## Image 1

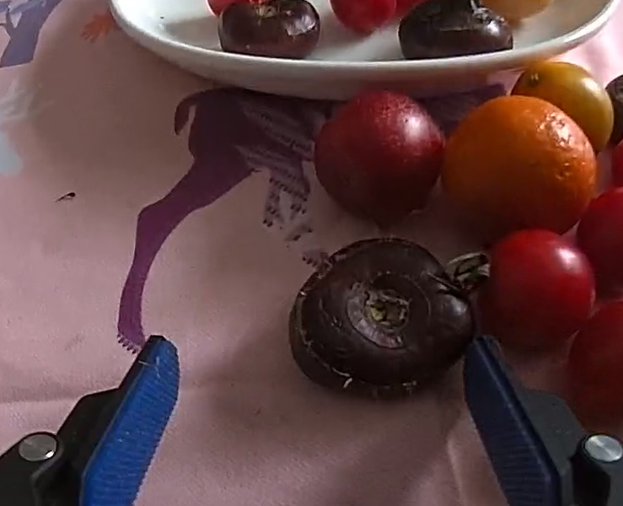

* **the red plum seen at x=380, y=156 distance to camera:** 14.0 centimeters
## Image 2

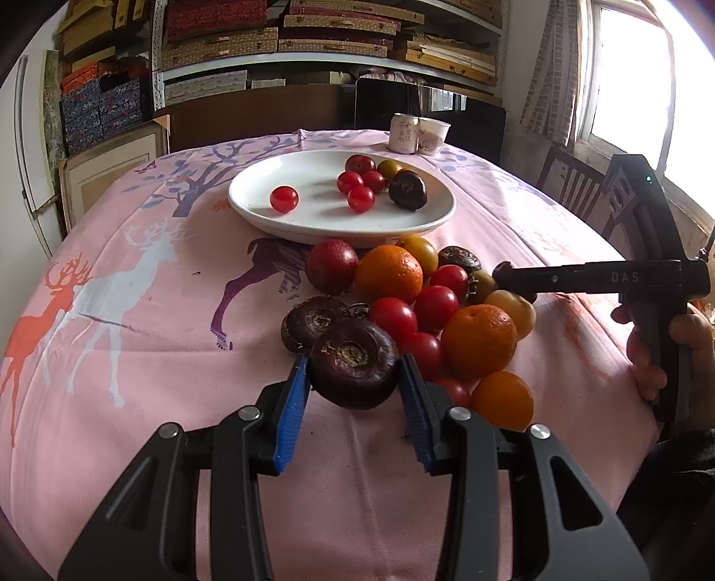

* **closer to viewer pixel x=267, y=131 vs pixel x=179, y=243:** Pixel x=179, y=243
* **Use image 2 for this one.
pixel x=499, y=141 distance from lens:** 131.0 centimeters
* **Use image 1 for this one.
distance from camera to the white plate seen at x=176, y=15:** 23.4 centimeters
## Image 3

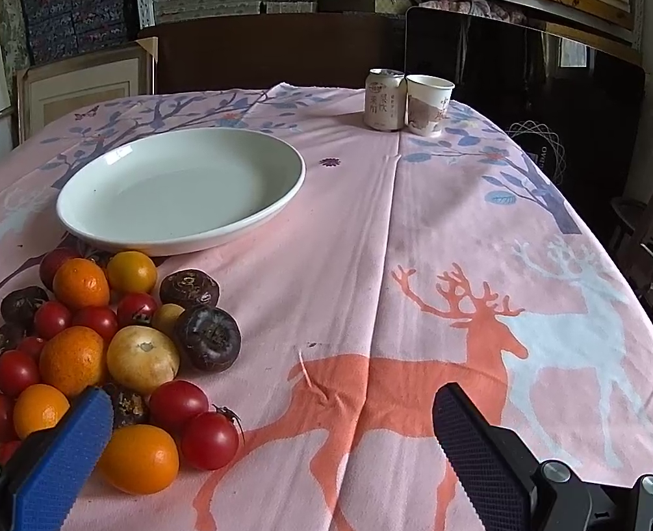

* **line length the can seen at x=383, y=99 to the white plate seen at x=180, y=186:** 33.0 centimeters
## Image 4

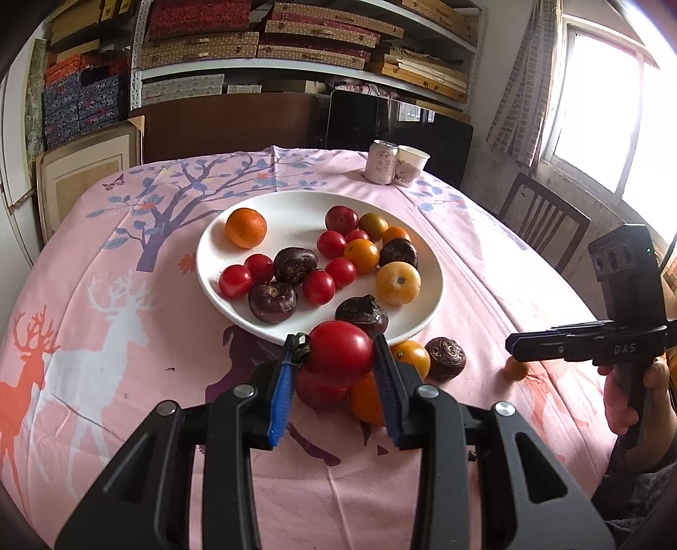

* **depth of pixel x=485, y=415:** 6.7 centimeters
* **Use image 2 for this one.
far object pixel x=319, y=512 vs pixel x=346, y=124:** Pixel x=346, y=124
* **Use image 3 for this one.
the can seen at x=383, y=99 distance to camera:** 55.9 centimeters
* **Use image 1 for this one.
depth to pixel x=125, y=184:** 18.5 centimeters
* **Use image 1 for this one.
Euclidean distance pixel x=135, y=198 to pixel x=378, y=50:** 11.5 centimeters
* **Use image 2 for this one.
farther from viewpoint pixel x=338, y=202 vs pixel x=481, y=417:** Pixel x=338, y=202
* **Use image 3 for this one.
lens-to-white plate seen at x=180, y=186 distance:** 41.2 centimeters
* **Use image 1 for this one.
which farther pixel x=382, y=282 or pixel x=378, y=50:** Pixel x=378, y=50
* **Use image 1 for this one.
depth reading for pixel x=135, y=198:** 18.0 centimeters
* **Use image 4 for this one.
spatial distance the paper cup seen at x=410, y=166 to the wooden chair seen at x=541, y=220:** 65.5 centimeters
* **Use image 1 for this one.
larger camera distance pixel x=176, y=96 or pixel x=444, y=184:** Pixel x=176, y=96
